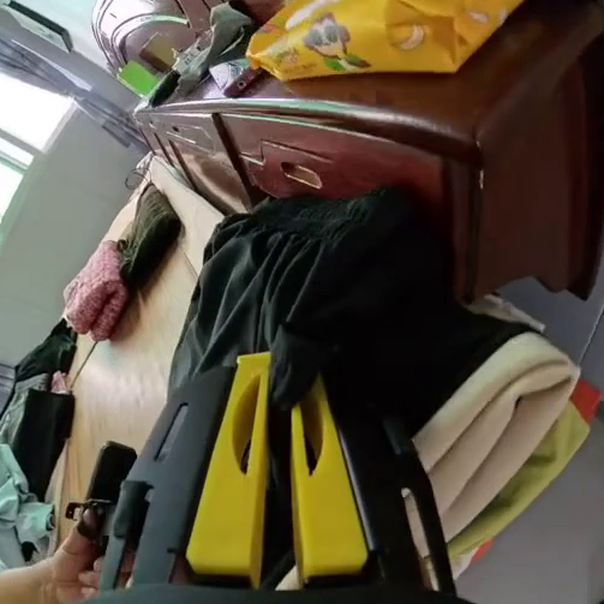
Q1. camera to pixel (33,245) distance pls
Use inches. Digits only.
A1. 100.6

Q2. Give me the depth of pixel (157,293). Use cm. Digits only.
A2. 114.3

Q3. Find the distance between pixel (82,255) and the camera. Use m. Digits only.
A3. 2.855

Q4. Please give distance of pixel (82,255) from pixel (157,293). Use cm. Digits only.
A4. 239.8

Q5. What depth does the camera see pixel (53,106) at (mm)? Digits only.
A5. 2227

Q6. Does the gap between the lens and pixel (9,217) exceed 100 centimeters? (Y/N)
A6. Y

